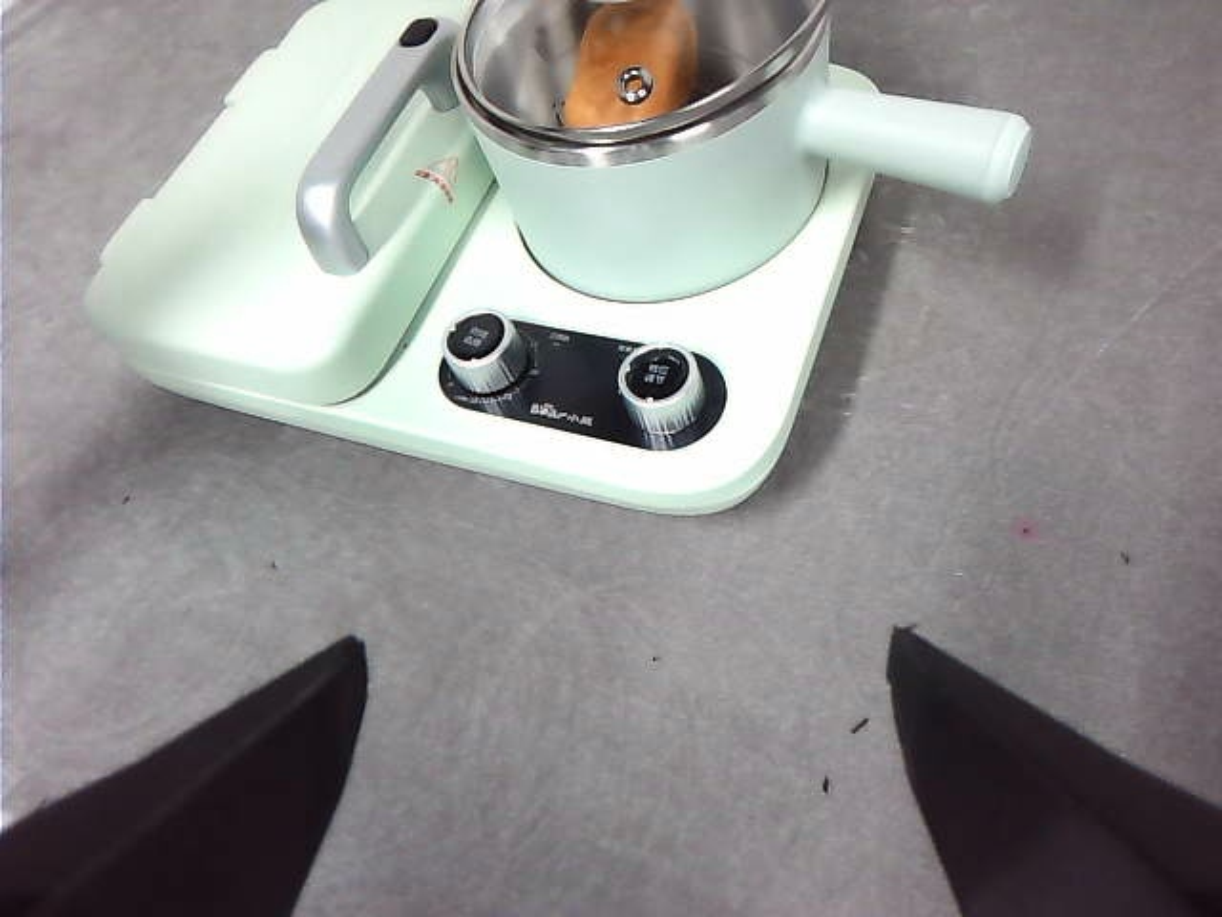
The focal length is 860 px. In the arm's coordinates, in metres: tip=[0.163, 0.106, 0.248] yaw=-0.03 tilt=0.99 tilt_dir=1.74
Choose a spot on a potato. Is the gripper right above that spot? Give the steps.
Potato: pixel (625, 67)
Where the gripper would land: (805, 892)
Error right in the image ≈ -0.026 m
Error up in the image ≈ 0.282 m
Image right, in the arm's axes = (cos(yaw), sin(yaw)) = (cos(-0.03), sin(-0.03)) = (1.000, -0.030)
Image up, in the arm's axes = (-sin(yaw), cos(yaw)) = (0.030, 1.000)
Move = error right * image right + error up * image up = -0.026 * (1.000, -0.030) + 0.282 * (0.030, 1.000) = (-0.018, 0.283) m
Goal = tip + move = (0.163, 0.106) + (-0.018, 0.283) = (0.145, 0.389) m
Length of the move = sqrt((-0.018)^2 + 0.283^2) = 0.284 m
Lined up (within 0.02 m)? 0.284 >= 0.02, so no
